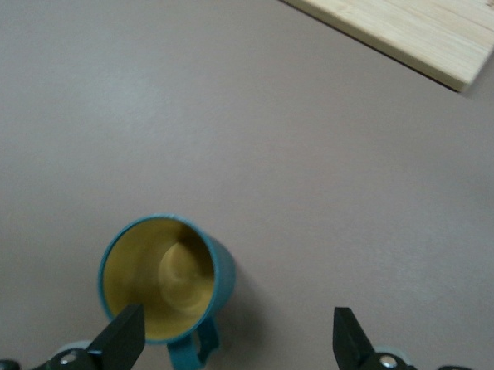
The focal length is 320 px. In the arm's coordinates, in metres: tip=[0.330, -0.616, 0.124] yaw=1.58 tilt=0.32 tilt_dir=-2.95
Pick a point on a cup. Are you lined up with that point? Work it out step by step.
Cup: pixel (162, 265)
Where the gripper would land: (258, 303)
Offset right in the image ≈ -0.091 m
Offset up in the image ≈ 0.037 m
Image right, in the arm's axes = (cos(yaw), sin(yaw)) = (cos(1.58), sin(1.58)) = (-0.009, 1.000)
Image up, in the arm's axes = (-sin(yaw), cos(yaw)) = (-1.000, -0.009)
Move = offset right × image right + offset up × image up = -0.091 × (-0.009, 1.000) + 0.037 × (-1.000, -0.009) = (-0.036, -0.091) m
New position = tip + move = (0.330, -0.616) + (-0.036, -0.091) = (0.294, -0.707) m
Length of the move = √((-0.036)² + (-0.091)²) = 0.098 m
Lined up (within 0.02 m)? 0.098 ≥ 0.02, so no
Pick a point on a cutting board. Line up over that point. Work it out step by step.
Cutting board: pixel (444, 39)
Where the gripper would land: (258, 303)
Offset right in the image ≈ 0.193 m
Offset up in the image ≈ 0.250 m
Image right, in the arm's axes = (cos(yaw), sin(yaw)) = (cos(1.58), sin(1.58)) = (-0.009, 1.000)
Image up, in the arm's axes = (-sin(yaw), cos(yaw)) = (-1.000, -0.009)
Move = offset right × image right + offset up × image up = 0.193 × (-0.009, 1.000) + 0.250 × (-1.000, -0.009) = (-0.252, 0.191) m
New position = tip + move = (0.330, -0.616) + (-0.252, 0.191) = (0.078, -0.425) m
Length of the move = √((-0.252)² + 0.191²) = 0.316 m
Lined up before the move (within 0.02 m)? 0.316 ≥ 0.02, so no
